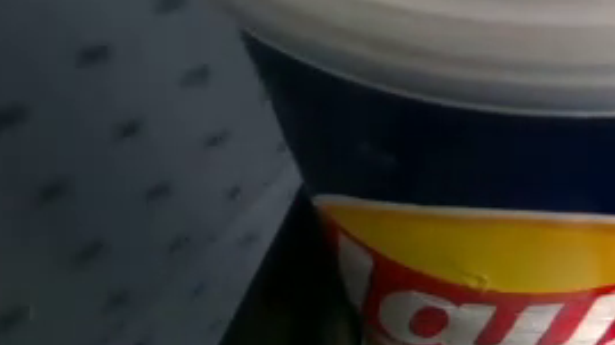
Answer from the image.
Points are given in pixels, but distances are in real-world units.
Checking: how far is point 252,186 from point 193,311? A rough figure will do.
They're about 5 centimeters apart.
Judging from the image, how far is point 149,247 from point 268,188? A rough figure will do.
It comes to 5 centimeters.
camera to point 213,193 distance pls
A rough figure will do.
The camera is 26 centimeters from point 213,193.
